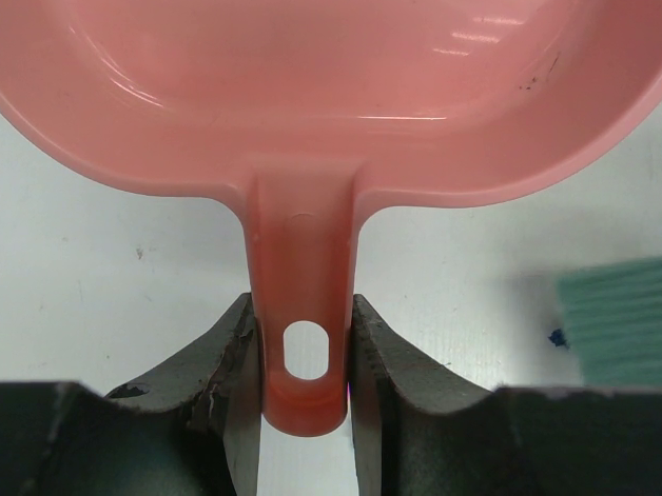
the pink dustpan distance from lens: 5.0 inches
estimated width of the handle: 1.0 inches
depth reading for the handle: 4.5 inches
